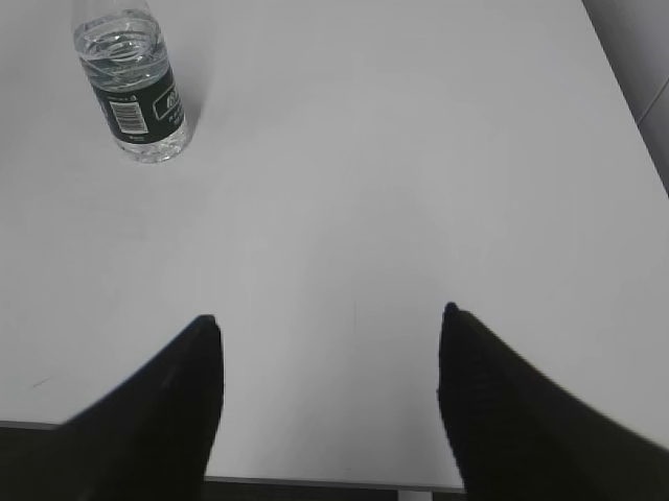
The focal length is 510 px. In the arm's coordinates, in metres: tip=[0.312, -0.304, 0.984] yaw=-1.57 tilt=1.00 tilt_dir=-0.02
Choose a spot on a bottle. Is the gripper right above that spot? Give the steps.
Bottle: at (134, 84)
Where the gripper would land: (312, 473)
Error right in the image ≈ -0.131 m
Error up in the image ≈ 0.247 m
Image right, in the arm's axes = (cos(yaw), sin(yaw)) = (cos(-1.57), sin(-1.57)) = (0.001, -1.000)
Image up, in the arm's axes = (-sin(yaw), cos(yaw)) = (1.000, 0.001)
Move = error right × image right + error up × image up = -0.131 × (0.001, -1.000) + 0.247 × (1.000, 0.001) = (0.247, 0.131) m
New position = tip + move = (0.312, -0.304) + (0.247, 0.131) = (0.559, -0.173) m
Length of the move = √(0.247² + 0.131²) = 0.280 m
Lined up (within 0.02 m)? 0.280 ≥ 0.02, so no
